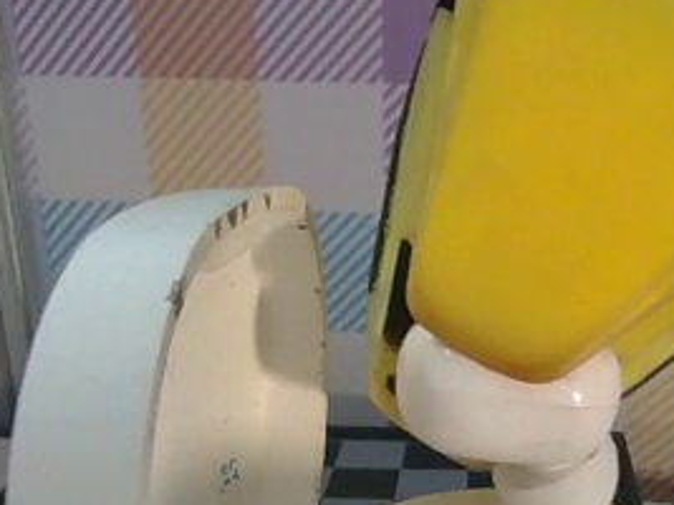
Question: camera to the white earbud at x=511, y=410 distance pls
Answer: Roughly 8.4 centimeters.

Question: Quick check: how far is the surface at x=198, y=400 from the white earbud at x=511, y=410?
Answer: Roughly 2.6 centimeters.

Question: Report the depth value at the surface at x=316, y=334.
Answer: Roughly 10.3 centimeters.

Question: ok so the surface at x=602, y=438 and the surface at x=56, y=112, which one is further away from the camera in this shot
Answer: The surface at x=56, y=112.

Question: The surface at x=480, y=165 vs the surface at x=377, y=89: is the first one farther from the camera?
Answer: No.

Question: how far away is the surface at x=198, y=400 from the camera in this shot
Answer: Roughly 8.2 centimeters.

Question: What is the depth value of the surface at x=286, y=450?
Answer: Roughly 10.1 centimeters.

